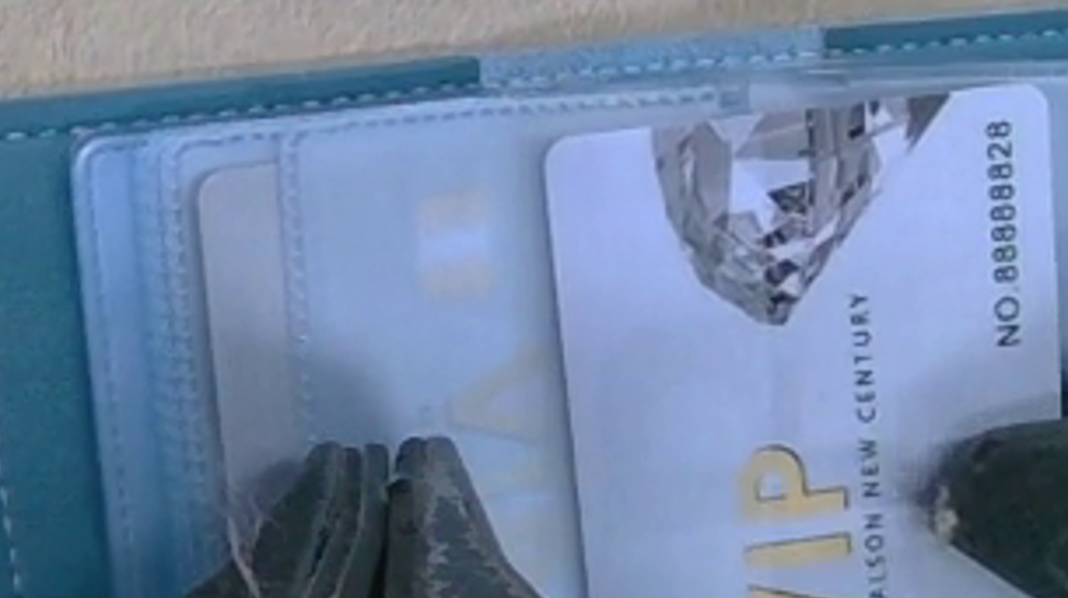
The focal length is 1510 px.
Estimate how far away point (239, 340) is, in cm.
15.2
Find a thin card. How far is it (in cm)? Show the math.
Position in the image: (800, 257)
Opposite edges: (573, 448), (976, 430)
Apparent span = √((976 - 573)² + (448 - 430)²) = 403 px
Actual span ≈ 4.6 cm
Distance from the camera = focal length × actual span / apparent span = 1510 × 4.6 / 403 = 17.2 cm
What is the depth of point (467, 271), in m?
0.155
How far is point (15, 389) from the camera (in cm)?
14.8
